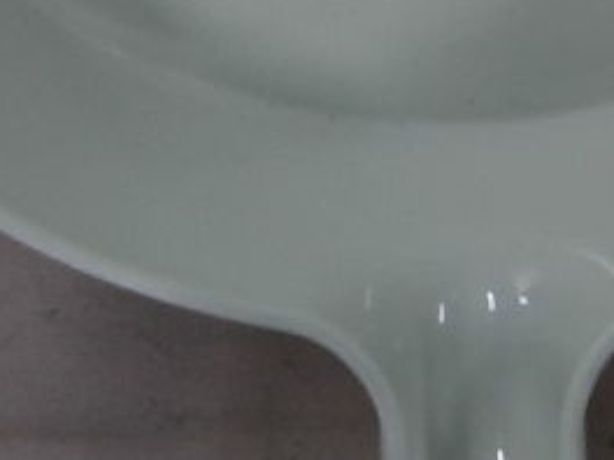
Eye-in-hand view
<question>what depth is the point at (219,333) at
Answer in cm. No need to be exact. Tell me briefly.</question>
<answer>From the lens, the point at (219,333) is about 23 cm away.</answer>
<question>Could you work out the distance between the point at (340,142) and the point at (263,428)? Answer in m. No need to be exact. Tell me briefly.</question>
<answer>A string stretched from the point at (340,142) to the point at (263,428) would measure 0.07 m.</answer>
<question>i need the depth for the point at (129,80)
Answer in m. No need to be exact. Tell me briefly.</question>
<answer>The z-distance from the camera to the point at (129,80) is 0.20 m.</answer>
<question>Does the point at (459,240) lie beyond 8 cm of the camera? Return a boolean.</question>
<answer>true</answer>
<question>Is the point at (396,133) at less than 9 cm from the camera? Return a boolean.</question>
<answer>false</answer>
